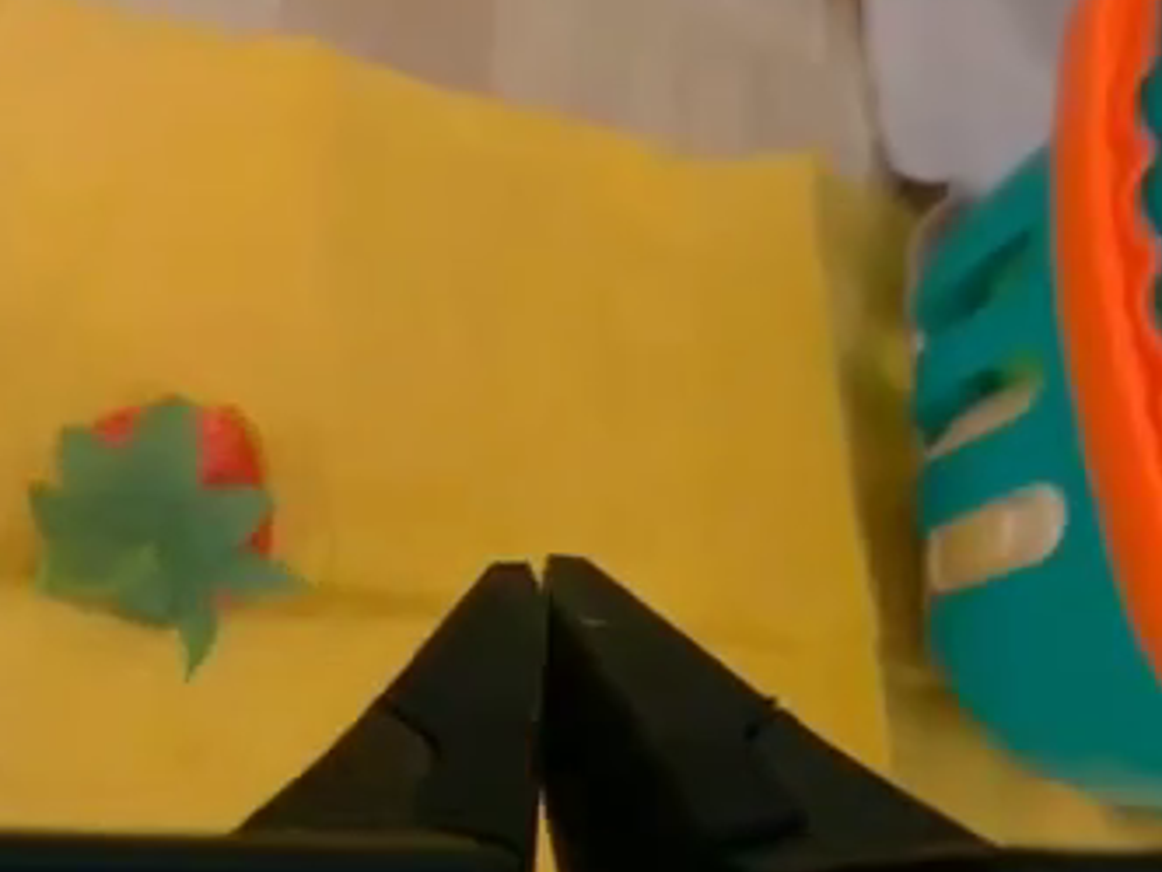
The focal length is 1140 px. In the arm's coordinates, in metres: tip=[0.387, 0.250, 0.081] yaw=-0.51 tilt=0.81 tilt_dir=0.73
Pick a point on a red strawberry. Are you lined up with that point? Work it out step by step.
Red strawberry: at (159, 509)
Where the gripper would land if lowered vertically: (316, 728)
Offset right in the picture ≈ -0.030 m
Offset up in the picture ≈ 0.028 m
Picture right, in the arm's axes = (cos(yaw), sin(yaw)) = (cos(-0.51), sin(-0.51)) = (0.873, -0.488)
Picture up, in the arm's axes = (-sin(yaw), cos(yaw)) = (0.488, 0.873)
Move = offset right × picture right + offset up × picture up = -0.030 × (0.873, -0.488) + 0.028 × (0.488, 0.873) = (-0.013, 0.039) m
Goal = tip + move = (0.387, 0.250) + (-0.013, 0.039) = (0.374, 0.289) m
Length of the move = √((-0.013)² + 0.039²) = 0.041 m
Lined up (within 0.02 m)? 0.041 ≥ 0.02, so no
